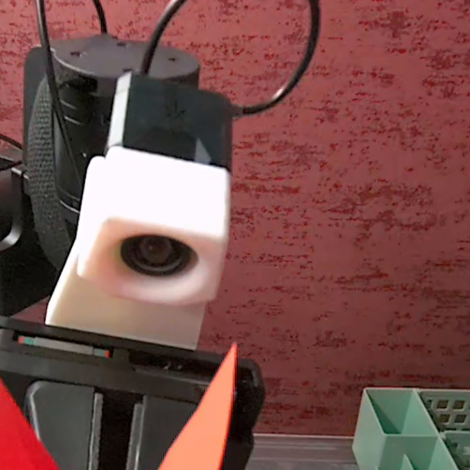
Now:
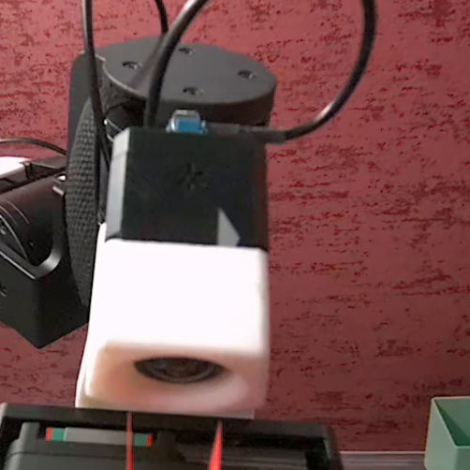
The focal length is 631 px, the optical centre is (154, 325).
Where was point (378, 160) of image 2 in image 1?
[329, 160]
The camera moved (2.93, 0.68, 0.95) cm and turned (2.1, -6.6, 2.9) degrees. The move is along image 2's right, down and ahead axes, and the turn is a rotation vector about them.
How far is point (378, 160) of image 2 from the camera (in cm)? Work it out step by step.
Match in image 1: (329, 160)
Lens distortion: small, but non-square pixels can throw off triangulation
Estimated depth ≈ 69.4 cm
